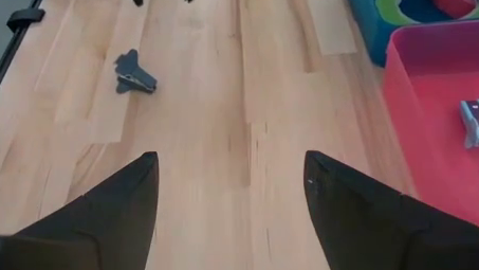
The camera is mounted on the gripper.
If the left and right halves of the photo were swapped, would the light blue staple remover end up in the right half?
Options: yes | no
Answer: no
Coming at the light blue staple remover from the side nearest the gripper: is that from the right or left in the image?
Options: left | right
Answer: left
